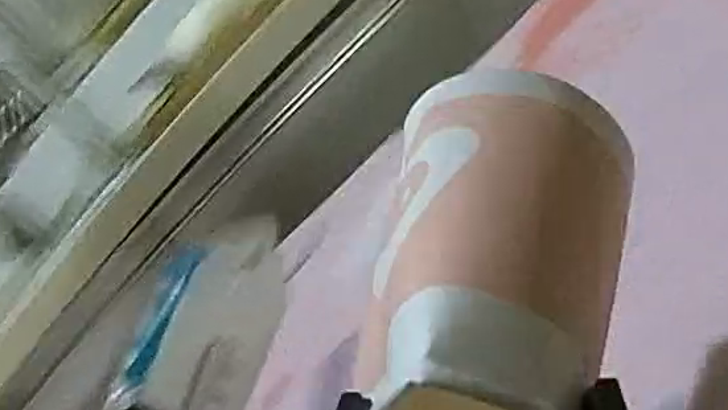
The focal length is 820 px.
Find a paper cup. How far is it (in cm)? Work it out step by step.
Position in the image: (498, 261)
Opposite edges: (373, 297), (605, 333)
Apparent size = sqrt((605 - 373)^2 + (333 - 297)^2) = 235 px
Actual size: about 3.9 cm
Depth = focal length * actual size / apparent size = 820 * 3.9 / 235 = 13.6 cm
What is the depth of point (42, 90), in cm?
118.4
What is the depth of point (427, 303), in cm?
12.4
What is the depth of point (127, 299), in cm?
84.0
